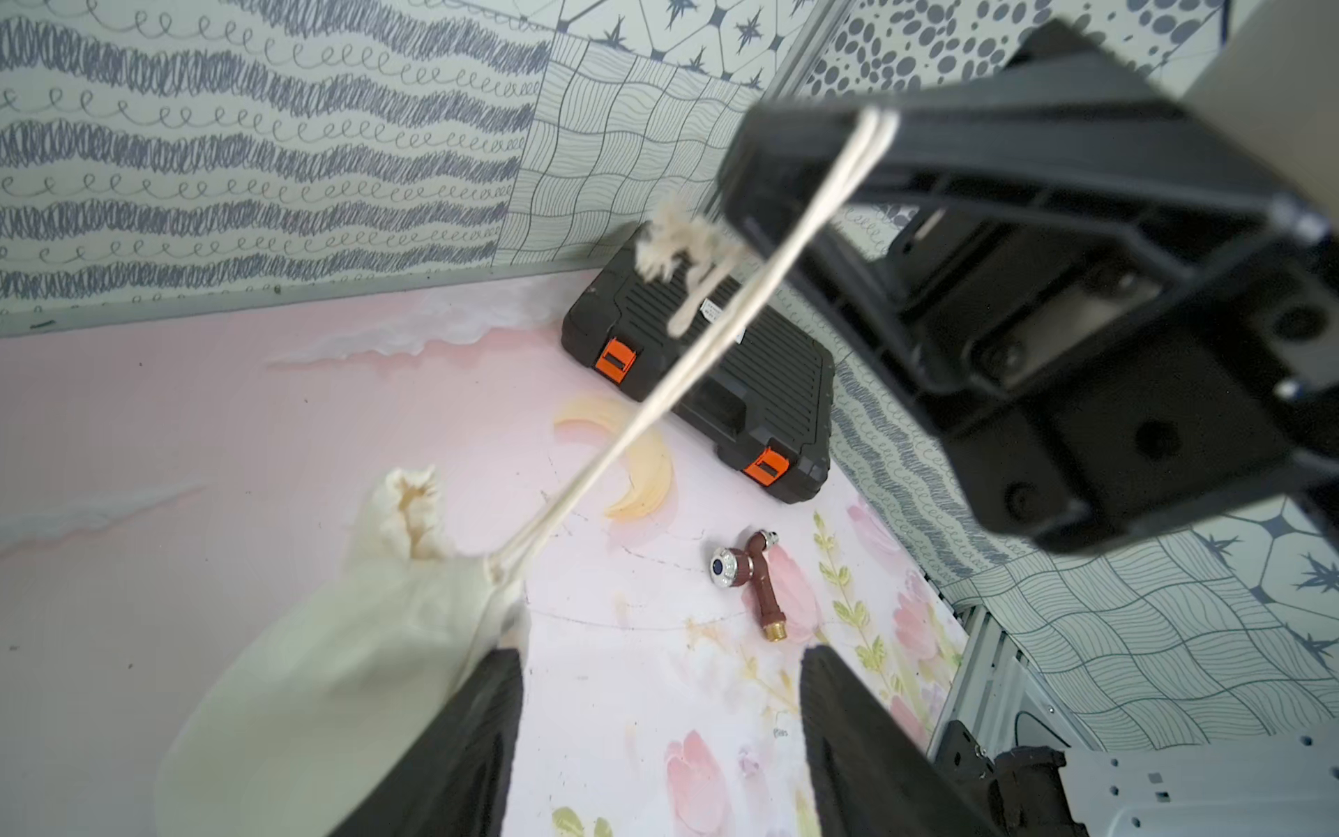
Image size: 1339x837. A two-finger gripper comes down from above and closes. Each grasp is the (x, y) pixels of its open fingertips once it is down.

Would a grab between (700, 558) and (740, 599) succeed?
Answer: Yes

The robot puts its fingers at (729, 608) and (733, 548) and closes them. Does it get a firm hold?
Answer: Yes

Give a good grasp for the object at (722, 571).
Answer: [[709, 544], [739, 599]]

